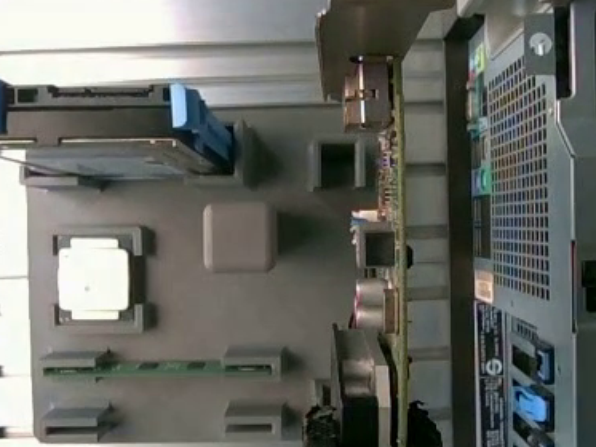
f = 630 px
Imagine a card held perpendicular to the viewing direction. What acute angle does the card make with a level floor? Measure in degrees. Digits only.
3
